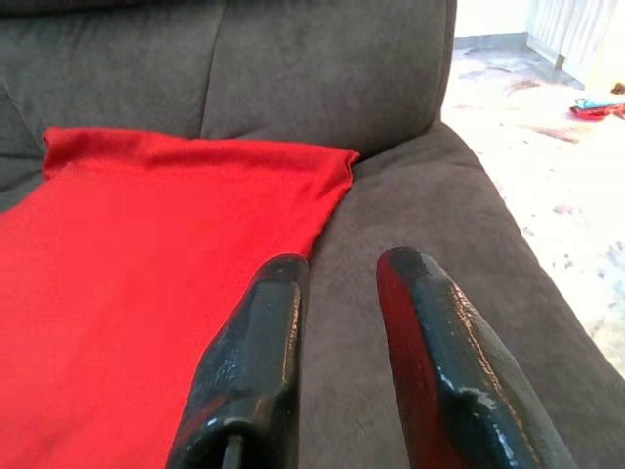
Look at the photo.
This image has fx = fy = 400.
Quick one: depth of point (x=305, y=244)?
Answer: 14.7 inches.
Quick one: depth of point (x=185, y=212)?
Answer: 16.5 inches.
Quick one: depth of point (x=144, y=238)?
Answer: 15.1 inches.
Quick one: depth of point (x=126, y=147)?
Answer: 20.0 inches.
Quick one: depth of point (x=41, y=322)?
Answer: 12.2 inches.
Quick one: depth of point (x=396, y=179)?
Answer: 17.5 inches.
